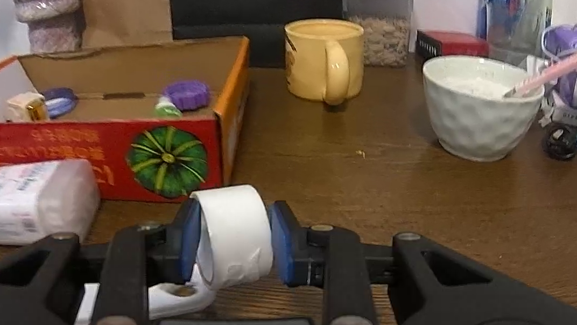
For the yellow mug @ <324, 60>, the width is 8.9 cm.
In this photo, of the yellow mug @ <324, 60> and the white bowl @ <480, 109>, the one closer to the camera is the white bowl.
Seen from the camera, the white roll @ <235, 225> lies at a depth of 13.0 cm.
